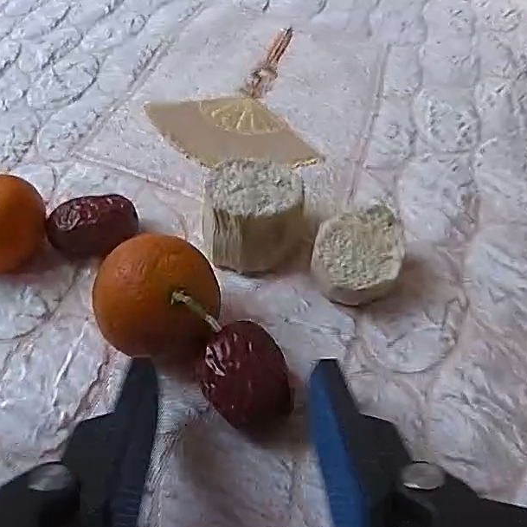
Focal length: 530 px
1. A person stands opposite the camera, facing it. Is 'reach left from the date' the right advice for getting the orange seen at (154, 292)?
no
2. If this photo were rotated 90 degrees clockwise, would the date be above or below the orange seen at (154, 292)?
below
